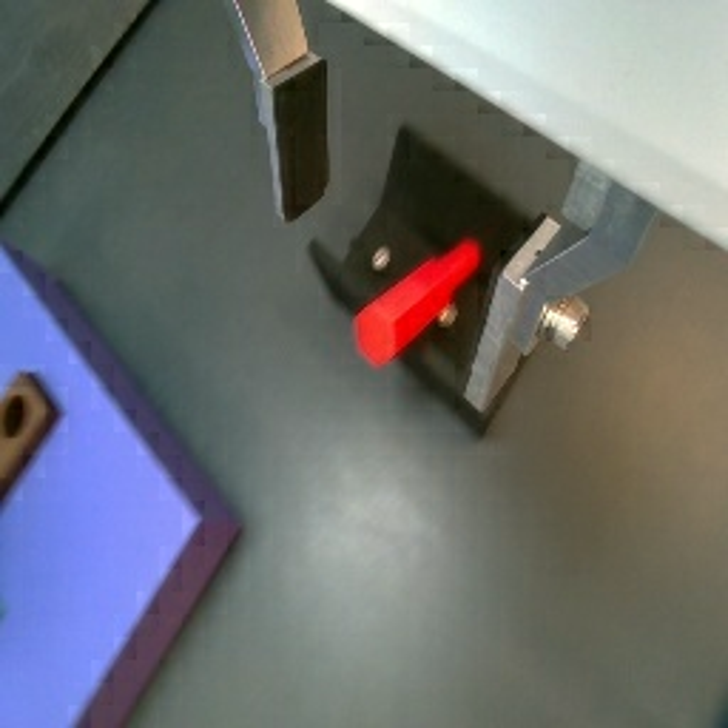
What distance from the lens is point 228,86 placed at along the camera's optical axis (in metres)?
0.354

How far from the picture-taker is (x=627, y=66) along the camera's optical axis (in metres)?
0.060

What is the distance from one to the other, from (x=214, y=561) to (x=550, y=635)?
18.7 centimetres

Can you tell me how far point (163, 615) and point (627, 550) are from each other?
0.246m

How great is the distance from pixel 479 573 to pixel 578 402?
91 millimetres

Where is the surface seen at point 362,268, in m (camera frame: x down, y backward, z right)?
(-0.048, -0.287, 0.004)

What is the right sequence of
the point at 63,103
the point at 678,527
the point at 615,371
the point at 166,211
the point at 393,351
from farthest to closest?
the point at 63,103
the point at 166,211
the point at 615,371
the point at 678,527
the point at 393,351

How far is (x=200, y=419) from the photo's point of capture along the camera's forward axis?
0.965 ft

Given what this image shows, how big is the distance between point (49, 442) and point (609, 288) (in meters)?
0.330

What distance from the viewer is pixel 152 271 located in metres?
0.329

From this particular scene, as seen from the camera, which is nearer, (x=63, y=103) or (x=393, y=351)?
(x=393, y=351)

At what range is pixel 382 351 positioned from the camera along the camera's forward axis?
198mm

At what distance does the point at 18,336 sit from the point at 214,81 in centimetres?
20.5

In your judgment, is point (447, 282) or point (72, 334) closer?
point (447, 282)

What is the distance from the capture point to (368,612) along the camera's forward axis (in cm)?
24.7

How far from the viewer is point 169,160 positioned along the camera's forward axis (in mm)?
349

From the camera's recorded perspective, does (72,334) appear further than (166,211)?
No

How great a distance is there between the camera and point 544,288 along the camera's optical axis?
0.099m

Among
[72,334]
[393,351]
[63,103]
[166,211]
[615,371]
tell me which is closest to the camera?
[393,351]

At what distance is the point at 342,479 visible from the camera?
0.875 feet

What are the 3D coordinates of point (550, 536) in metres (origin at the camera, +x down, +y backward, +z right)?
(0.068, -0.237, 0.104)

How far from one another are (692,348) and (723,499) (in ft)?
0.201

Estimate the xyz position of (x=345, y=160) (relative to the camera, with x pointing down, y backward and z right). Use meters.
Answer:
(-0.110, -0.317, -0.007)
